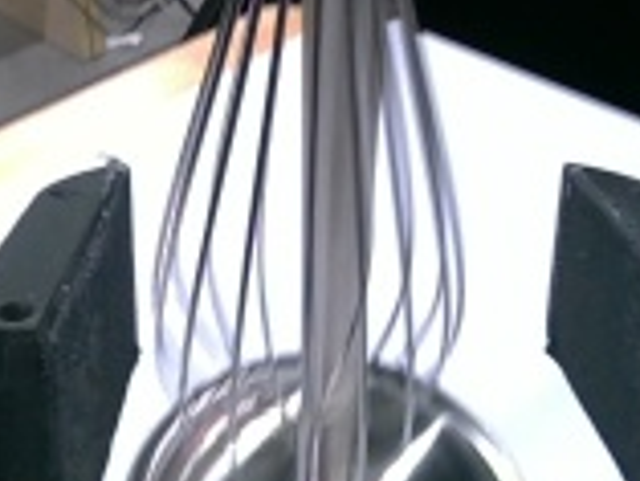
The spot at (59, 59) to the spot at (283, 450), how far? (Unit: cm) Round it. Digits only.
158
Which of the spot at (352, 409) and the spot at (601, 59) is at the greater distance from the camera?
spot at (601, 59)
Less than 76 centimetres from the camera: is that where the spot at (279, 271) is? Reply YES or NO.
YES
